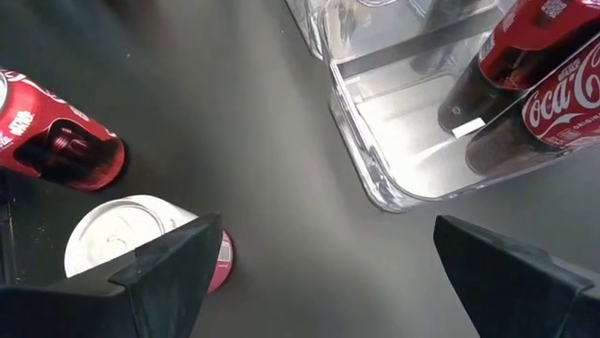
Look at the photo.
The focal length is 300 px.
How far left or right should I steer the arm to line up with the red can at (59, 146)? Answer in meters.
left 0.198 m

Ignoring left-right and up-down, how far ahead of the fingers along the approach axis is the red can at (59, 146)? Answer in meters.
0.129 m

